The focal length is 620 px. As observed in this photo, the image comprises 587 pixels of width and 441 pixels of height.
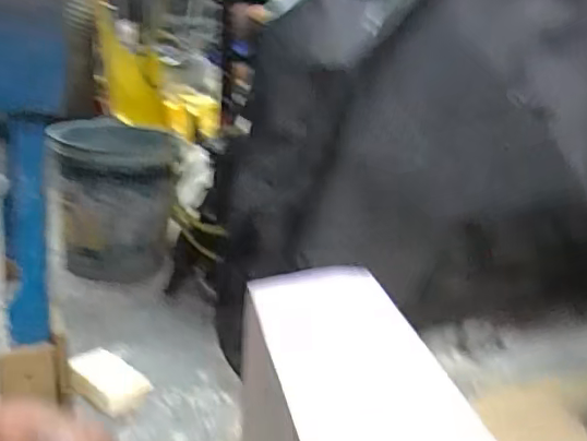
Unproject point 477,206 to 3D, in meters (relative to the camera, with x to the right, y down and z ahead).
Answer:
(0.352, -0.026, 1.193)

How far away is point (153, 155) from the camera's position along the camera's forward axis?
1419 millimetres

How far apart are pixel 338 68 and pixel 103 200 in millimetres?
687

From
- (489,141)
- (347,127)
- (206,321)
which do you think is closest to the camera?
(347,127)

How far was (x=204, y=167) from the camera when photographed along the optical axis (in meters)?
1.575

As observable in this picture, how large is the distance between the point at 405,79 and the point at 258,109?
258mm

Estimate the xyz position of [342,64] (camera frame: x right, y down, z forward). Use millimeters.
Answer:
(77, -247, 990)

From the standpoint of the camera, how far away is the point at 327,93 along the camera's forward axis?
0.978 m

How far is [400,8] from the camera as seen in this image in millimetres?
957

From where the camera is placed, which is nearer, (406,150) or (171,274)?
(406,150)

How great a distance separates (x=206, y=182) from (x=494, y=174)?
743 millimetres

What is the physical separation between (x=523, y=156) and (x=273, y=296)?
73.3cm

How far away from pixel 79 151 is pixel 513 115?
886mm

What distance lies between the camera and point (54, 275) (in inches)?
56.56

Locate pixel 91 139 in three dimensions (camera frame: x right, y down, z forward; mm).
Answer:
(-481, -193, 1482)

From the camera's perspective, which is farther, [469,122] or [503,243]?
[503,243]

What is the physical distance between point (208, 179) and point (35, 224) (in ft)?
2.369

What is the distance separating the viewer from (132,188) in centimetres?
138.3

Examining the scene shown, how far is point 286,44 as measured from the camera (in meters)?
1.057

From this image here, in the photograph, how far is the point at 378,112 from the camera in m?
1.019

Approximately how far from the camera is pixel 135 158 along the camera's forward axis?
1.388 meters

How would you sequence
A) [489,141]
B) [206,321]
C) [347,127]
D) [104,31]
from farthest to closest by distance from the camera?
[104,31] → [206,321] → [489,141] → [347,127]

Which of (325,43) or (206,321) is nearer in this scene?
(325,43)
